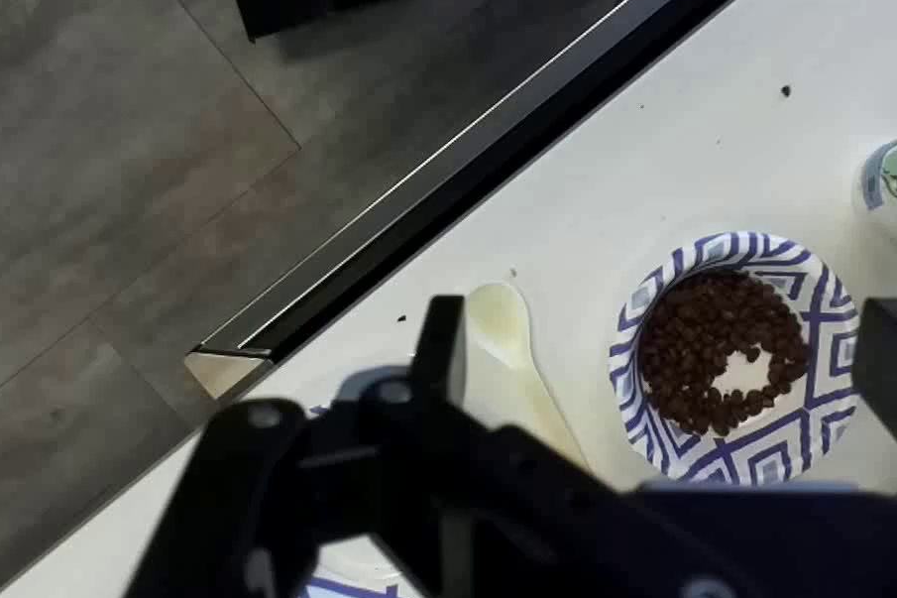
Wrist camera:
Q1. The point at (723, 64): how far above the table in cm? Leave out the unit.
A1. 0.0

